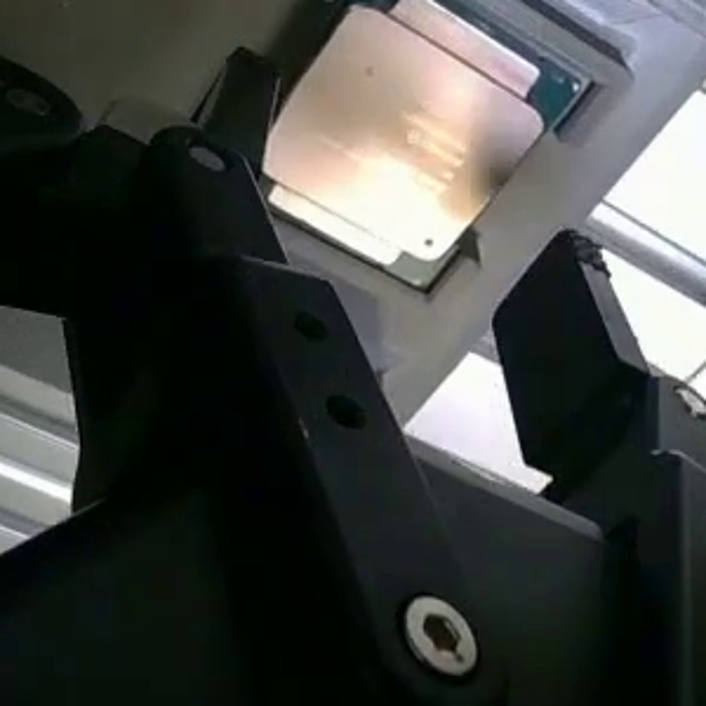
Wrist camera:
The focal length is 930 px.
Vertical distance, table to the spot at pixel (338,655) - 13.1 centimetres.
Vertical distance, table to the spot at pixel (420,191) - 1.9 centimetres.
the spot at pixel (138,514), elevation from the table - 11.8 centimetres.
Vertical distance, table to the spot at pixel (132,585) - 12.5 centimetres.
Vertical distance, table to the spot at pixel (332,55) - 1.7 centimetres.
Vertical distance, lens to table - 16.6 centimetres.
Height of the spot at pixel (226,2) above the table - 0.0 centimetres.
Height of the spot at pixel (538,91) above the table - 1.6 centimetres.
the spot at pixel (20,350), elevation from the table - 0.0 centimetres.
